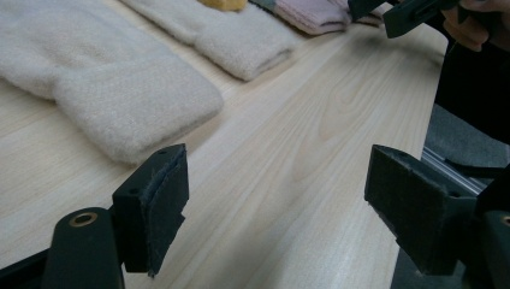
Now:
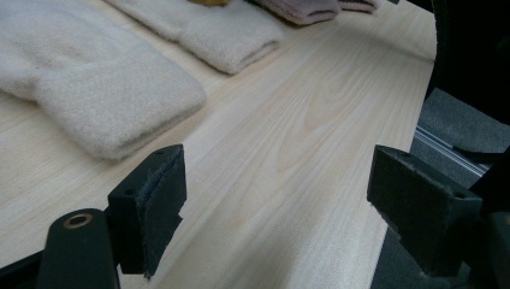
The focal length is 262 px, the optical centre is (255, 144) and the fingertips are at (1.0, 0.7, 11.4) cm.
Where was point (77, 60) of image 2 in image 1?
[97, 60]
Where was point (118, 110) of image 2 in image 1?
[139, 113]
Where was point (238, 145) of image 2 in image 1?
[254, 153]
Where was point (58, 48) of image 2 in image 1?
[78, 47]
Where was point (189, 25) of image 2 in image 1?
[205, 30]
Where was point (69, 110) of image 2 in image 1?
[90, 111]
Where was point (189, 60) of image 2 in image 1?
[204, 65]
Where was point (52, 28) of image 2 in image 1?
[72, 26]
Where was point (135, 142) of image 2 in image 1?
[154, 147]
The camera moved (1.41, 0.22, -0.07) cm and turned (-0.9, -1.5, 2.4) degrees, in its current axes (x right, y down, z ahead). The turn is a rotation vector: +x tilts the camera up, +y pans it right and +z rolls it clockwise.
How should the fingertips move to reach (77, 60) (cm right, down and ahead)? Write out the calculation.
Match in image 1: (97, 60)
Lens distortion: small
Corrected for the turn = (97, 60) rotated by (0.9, 1.5, -2.4) degrees = (102, 63)
Shift in x = 102 − 77 = 25 px
Pixels from centre = 102 − 255 = -153 px
Depth = (focal length × move right − pixels from centre × move ahead) ÷ shift = (262 × 1.41 − (-153) × (-0.07)) ÷ 25 = (369.42 − 10.71) ÷ 25 = 358.71 ÷ 25 = 14.3 cm
Right of the camera = (x − centre x) × depth ÷ focal length = (77 − 255) × 14.3 ÷ 262 = -9.7 cm
Down from the camera = (y − centre y) × depth ÷ focal length = (60 − 144) × 14.3 ÷ 262 = -4.6 cm
From the fingertips = (right, down, depth) − fingertips = (-9.7, -4.6, 14.3) − (1.0, 0.7, 11.4) = (-10.7, -5.3, 2.9) cm
Between the fingers? no
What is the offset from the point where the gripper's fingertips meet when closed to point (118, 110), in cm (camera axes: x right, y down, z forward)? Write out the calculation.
Match in image 1: (139, 113)
Lens distortion: small
Corrected for the turn = (139, 113) rotated by (0.9, 1.5, -2.4) degrees = (146, 114)
Shift in x = 146 − 118 = 28 px
Pixels from centre = 146 − 255 = -109 px
Depth = (focal length × move right − pixels from centre × move ahead) ÷ shift = (262 × 1.41 − (-109) × (-0.07)) ÷ 28 = (369.42 − 7.63) ÷ 28 = 361.79 ÷ 28 = 12.9 cm
Right of the camera = (x − centre x) × depth ÷ focal length = (118 − 255) × 12.9 ÷ 262 = -6.7 cm
Down from the camera = (y − centre y) × depth ÷ focal length = (110 − 144) × 12.9 ÷ 262 = -1.7 cm
From the fingertips = (right, down, depth) − fingertips = (-6.7, -1.7, 12.9) − (1.0, 0.7, 11.4) = (-7.7, -2.4, 1.5) cm
Between the fingers? no
